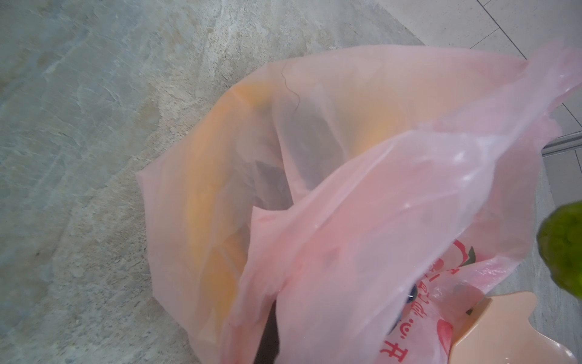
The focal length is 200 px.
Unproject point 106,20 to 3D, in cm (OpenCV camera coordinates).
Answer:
(-12.9, -11.7, 15.0)

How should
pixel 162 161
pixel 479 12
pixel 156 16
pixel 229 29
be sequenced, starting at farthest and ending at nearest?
pixel 479 12 → pixel 229 29 → pixel 156 16 → pixel 162 161

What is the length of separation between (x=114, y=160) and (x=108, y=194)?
0.071ft

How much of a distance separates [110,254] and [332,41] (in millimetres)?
303

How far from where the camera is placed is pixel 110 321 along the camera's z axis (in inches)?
4.69

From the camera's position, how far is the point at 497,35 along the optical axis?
0.392 metres

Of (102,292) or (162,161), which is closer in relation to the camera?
(102,292)

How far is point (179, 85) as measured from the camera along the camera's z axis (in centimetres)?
16.4

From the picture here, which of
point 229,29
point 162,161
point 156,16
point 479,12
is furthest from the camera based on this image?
point 479,12

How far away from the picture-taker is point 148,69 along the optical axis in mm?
156

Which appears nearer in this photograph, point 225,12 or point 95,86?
point 95,86

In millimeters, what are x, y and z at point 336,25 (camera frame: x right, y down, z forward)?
(69, -204, 268)

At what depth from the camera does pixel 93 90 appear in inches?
5.43

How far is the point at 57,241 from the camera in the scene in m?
0.116

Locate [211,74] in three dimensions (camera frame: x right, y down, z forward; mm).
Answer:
(-63, -95, 177)

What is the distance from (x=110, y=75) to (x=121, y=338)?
0.531 feet

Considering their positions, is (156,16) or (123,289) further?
(156,16)

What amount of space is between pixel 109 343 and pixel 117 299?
22 millimetres

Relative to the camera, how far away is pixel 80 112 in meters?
0.132

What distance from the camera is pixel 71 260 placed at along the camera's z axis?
11.7 cm

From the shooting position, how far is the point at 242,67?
0.193m

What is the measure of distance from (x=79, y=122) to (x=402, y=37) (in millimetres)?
442

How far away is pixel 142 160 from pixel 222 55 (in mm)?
113
